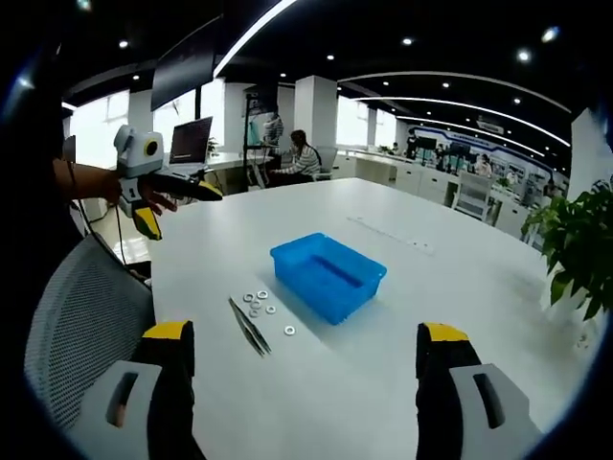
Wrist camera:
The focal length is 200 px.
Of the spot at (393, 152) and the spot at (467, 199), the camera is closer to the spot at (467, 199).
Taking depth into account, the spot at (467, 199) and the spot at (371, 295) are 2.44 m apart.
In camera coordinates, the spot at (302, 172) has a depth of 2.38 m.
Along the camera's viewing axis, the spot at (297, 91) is 3.85 m out.
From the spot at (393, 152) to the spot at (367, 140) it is 0.93 m.
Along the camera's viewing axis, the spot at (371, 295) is 0.31 m out.
